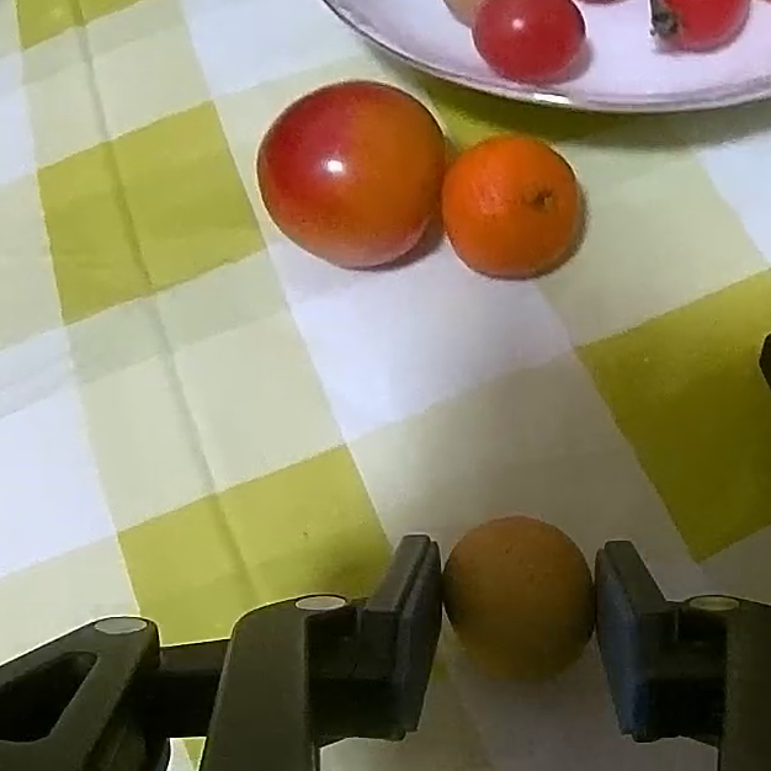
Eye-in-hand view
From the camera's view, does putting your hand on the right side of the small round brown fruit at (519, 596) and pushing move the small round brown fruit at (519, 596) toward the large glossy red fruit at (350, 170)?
Yes.
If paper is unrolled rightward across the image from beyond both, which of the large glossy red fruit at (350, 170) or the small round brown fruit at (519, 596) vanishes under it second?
The small round brown fruit.
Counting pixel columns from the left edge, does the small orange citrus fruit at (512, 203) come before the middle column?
No.
